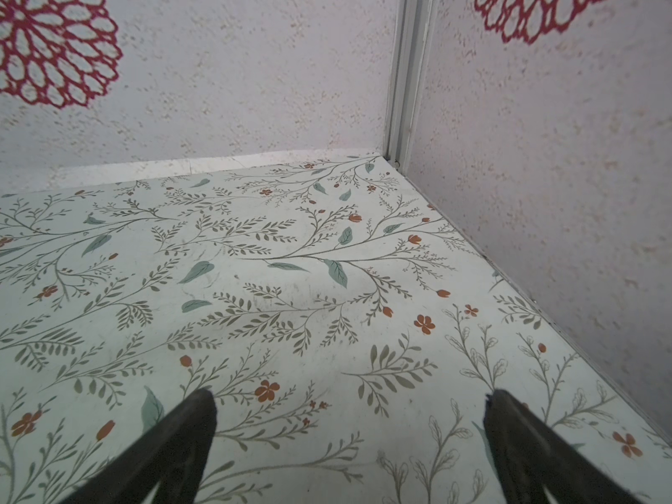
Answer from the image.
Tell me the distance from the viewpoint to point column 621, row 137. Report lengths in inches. Around 8.1 in.
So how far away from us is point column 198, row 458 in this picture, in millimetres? It's roughly 89 mm from the lens.
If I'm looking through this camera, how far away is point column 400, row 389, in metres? The depth is 0.192 m.
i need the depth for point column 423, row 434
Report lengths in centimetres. Estimated at 17.3 cm.
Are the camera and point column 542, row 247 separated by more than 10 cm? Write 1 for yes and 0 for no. 1
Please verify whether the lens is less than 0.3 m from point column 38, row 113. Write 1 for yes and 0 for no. 0
